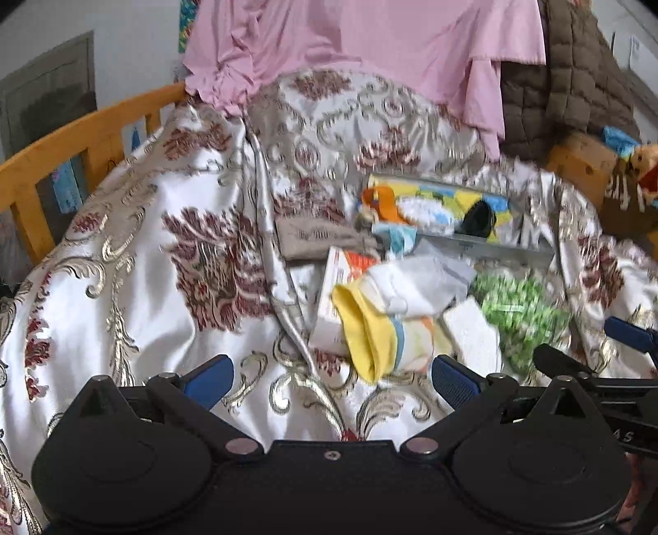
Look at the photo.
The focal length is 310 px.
Q1. Estimate depth: the spot at (408, 268). Report lengths in meters. Tell me briefly.
A1. 0.308 m from the camera.

Q2. The spot at (555, 329) nearer to the lens than the spot at (396, 337)?
A2. nope

Q3. From where this photo was taken, how far away is the spot at (443, 40) in meters? Tell me briefly.
A3. The spot at (443, 40) sits about 0.834 m away.

Q4. Would the spot at (379, 329) be farther from the viewpoint than the spot at (257, 64)?
A4. nope

Q5. Depth to the spot at (171, 213), please. Report lengths in meters. Tell me briefly.
A5. Close to 0.304 m.

